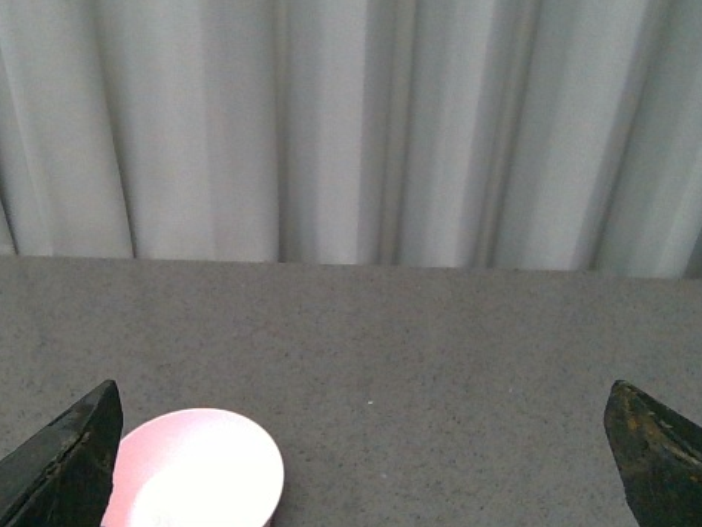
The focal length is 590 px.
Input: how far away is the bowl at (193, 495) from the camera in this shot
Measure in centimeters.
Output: 42 cm.
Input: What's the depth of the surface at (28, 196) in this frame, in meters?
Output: 0.65 m.
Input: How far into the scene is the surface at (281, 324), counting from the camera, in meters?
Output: 0.59 m.
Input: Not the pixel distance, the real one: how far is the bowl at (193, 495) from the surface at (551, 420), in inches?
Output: 12 in.
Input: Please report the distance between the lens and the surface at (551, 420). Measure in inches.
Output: 20 in.
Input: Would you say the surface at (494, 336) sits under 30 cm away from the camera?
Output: Nope.
